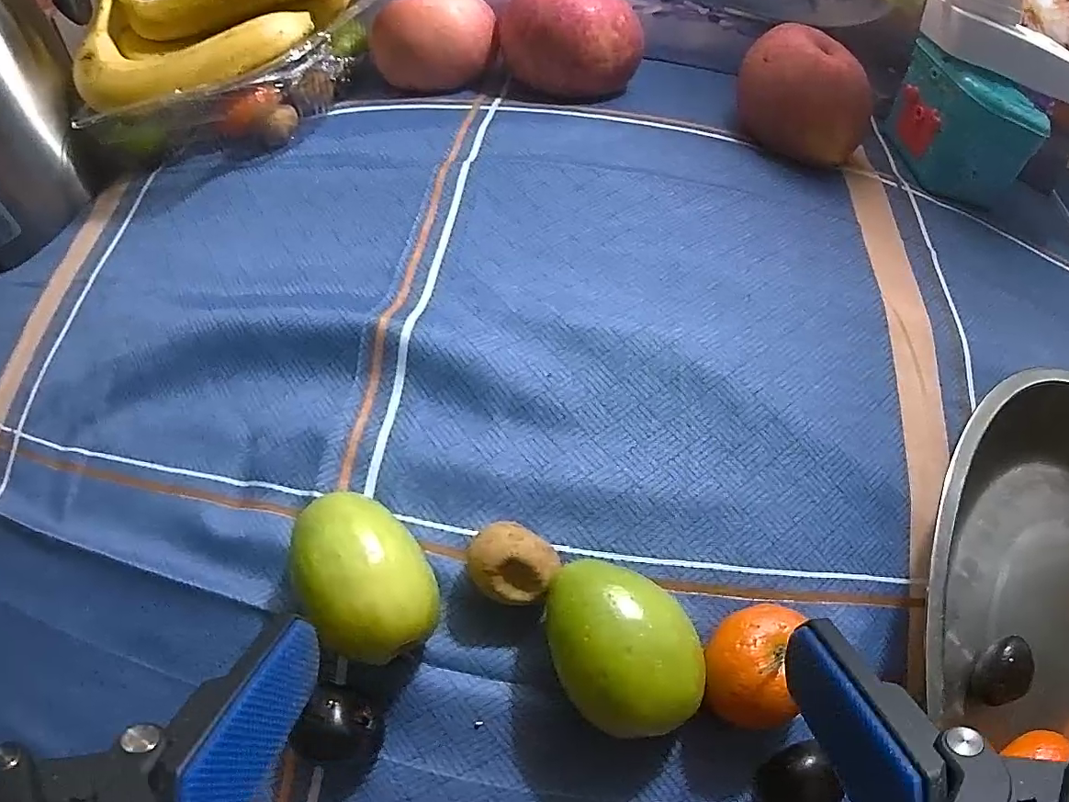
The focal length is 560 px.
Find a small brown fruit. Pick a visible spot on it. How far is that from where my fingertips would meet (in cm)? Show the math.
Where the fingertips would meet: at (545, 598), depth ≈ 13.1 cm
Small brown fruit: at (512, 562), depth ≈ 14.9 cm
Ahead = object depth - fingertip depth = 14.9 - 13.1 = 1.8 cm
Right of the fingertips ≈ -0.9 cm
Down from the fingertips ≈ -0.5 cm
Straight-line distance = sqrt(ahead^2 + right^2 + down^2) = sqrt(1.8^2 + (-0.9)^2 + (-0.5)^2) = 2.1 cm
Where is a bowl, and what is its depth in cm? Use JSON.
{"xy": [988, 468], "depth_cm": 17.5}
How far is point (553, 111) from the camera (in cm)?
25.4
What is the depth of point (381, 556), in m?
0.137
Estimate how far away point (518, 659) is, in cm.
15.8
